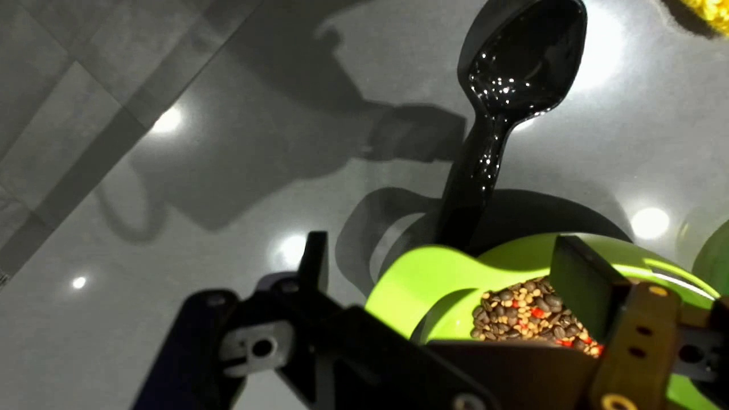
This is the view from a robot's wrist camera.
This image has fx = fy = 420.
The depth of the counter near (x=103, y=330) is three hundred ninety-four millimetres.
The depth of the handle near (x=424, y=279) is two hundred thirty-two millimetres.
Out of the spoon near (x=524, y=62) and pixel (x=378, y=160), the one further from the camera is pixel (x=378, y=160).
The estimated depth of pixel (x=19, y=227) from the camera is one thousand five hundred seventeen millimetres.
